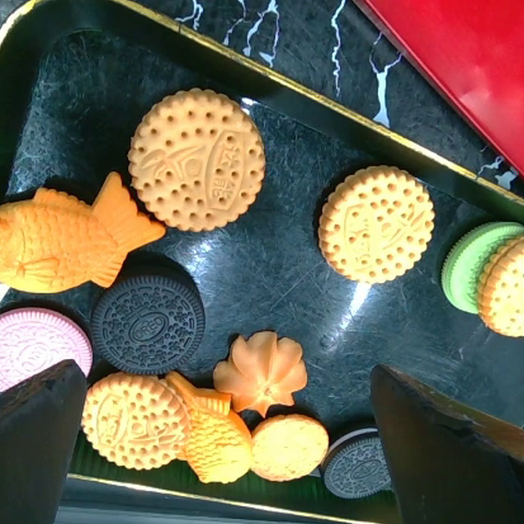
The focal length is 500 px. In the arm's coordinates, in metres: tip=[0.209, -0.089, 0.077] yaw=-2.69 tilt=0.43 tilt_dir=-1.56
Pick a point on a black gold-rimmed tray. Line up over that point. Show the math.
Black gold-rimmed tray: at (78, 67)
Where the gripper would land: (203, 289)
Gap right in the picture ≈ -0.041 m
Gap up in the picture ≈ 0.081 m
Picture right, in the arm's axes = (cos(yaw), sin(yaw)) = (cos(-2.69), sin(-2.69)) = (-0.900, -0.436)
Picture up, in the arm's axes = (-sin(yaw), cos(yaw)) = (0.436, -0.900)
Move = gap right × picture right + gap up × picture up = -0.041 × (-0.900, -0.436) + 0.081 × (0.436, -0.900) = (0.072, -0.055) m
Target = tip + move = (0.209, -0.089) + (0.072, -0.055) = (0.281, -0.144) m
Distance to move = √(0.072² + (-0.055)²) = 0.091 m
Lined up before the move (within 0.02 m)? 0.091 ≥ 0.02, so no
